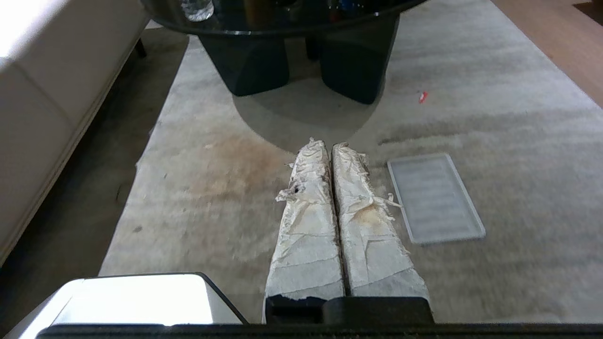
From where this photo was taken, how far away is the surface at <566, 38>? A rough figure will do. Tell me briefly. Looks like 118 cm.
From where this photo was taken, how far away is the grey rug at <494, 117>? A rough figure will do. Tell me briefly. Looks like 96 cm.
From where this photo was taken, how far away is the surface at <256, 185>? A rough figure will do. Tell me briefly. Looks like 91 cm.
